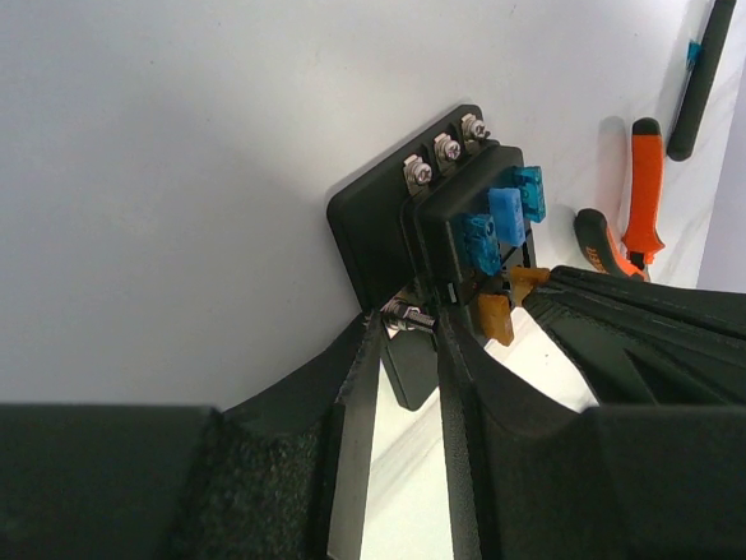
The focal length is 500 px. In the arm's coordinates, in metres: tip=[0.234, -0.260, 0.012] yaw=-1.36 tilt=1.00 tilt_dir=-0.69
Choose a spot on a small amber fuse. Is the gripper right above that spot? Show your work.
Small amber fuse: pixel (494, 305)
Where the gripper would land: (386, 316)
Offset right in the image ≈ 0.027 m
Offset up in the image ≈ 0.000 m
Image right, in the arm's axes = (cos(yaw), sin(yaw)) = (cos(-1.36), sin(-1.36)) = (0.209, -0.978)
Image up, in the arm's axes = (-sin(yaw), cos(yaw)) = (0.978, 0.209)
Move = offset right · image right + offset up · image up = 0.027 · (0.209, -0.978) + 0.000 · (0.978, 0.209) = (0.006, -0.026) m
New position = tip + move = (0.234, -0.260) + (0.006, -0.026) = (0.240, -0.286) m
Length of the move = √(0.006² + (-0.026)²) = 0.027 m
Lined up (within 0.02 m)? 0.027 ≥ 0.02, so no
